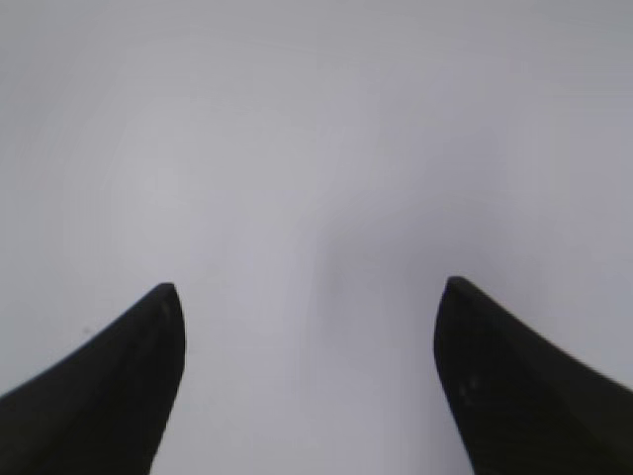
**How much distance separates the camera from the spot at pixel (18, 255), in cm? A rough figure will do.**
31 cm from the camera.

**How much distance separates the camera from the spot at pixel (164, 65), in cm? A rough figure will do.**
30 cm from the camera.

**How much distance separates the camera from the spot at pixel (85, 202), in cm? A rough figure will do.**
31 cm from the camera.

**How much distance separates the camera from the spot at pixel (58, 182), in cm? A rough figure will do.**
30 cm from the camera.

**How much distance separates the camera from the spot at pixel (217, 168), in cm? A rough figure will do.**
31 cm from the camera.

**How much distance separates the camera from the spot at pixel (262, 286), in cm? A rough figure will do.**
32 cm from the camera.

